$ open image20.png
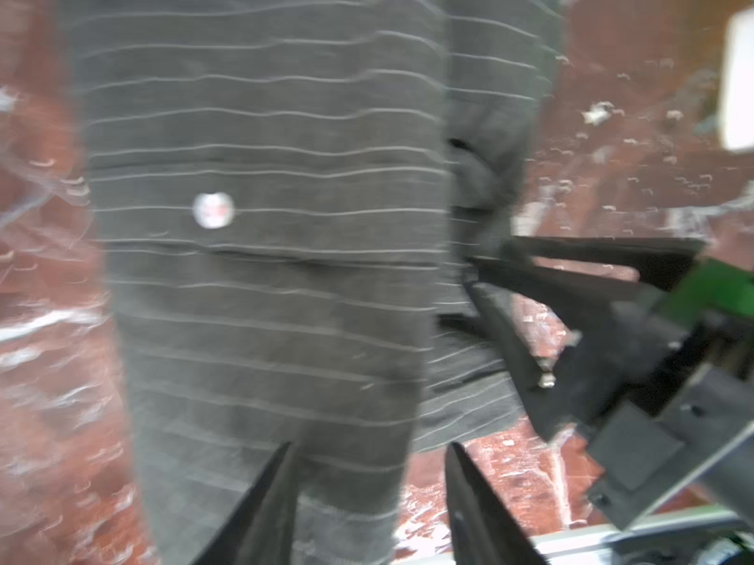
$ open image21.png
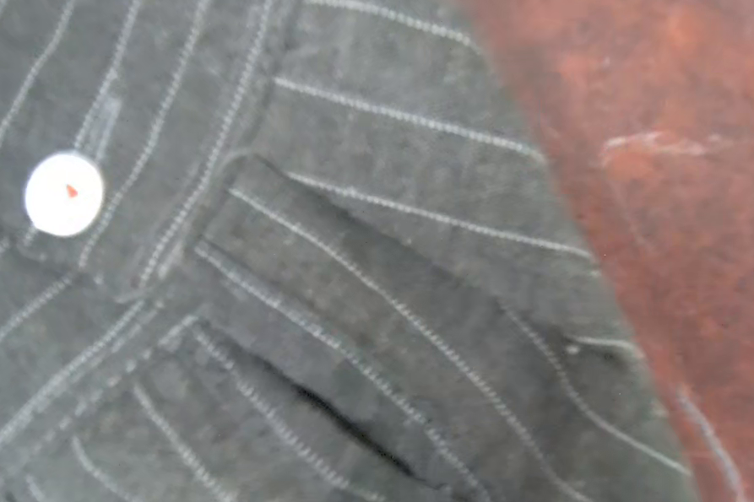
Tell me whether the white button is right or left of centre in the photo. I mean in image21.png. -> left
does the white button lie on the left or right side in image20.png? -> left
